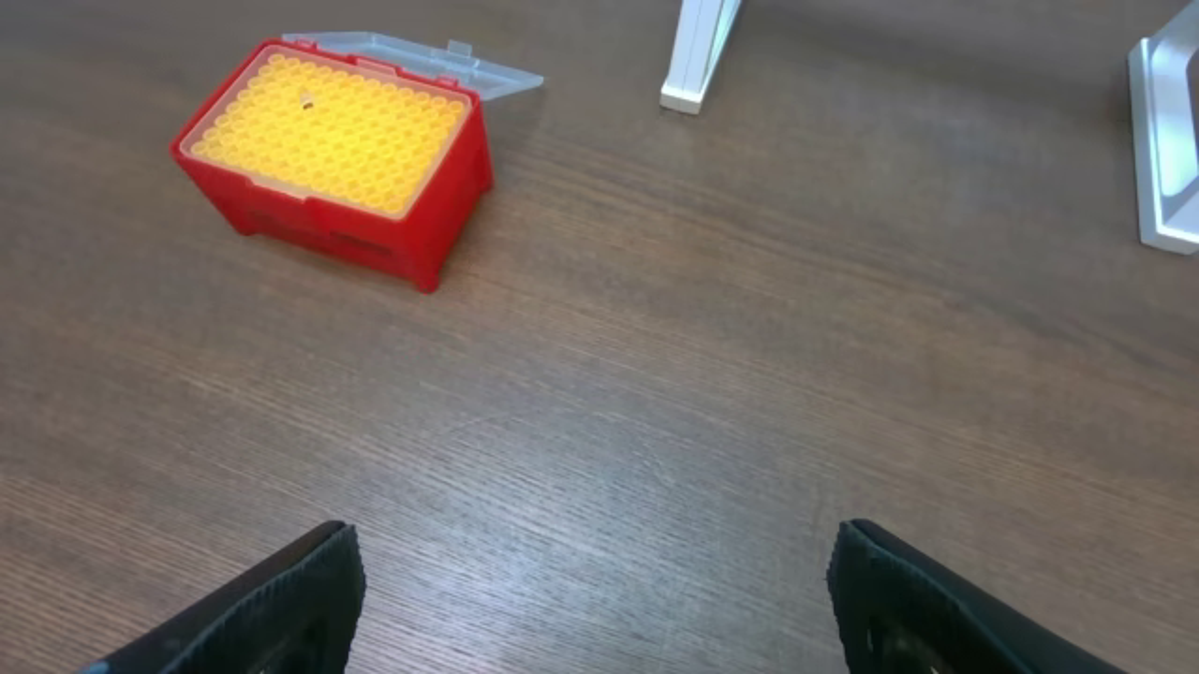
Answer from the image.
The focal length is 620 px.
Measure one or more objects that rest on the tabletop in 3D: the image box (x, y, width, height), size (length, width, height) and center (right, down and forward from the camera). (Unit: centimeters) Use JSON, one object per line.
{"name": "red pipette tip box", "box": [170, 39, 323, 253], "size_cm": [12.5, 8.7, 6.0], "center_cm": [-12.7, -8.6, 31.3]}

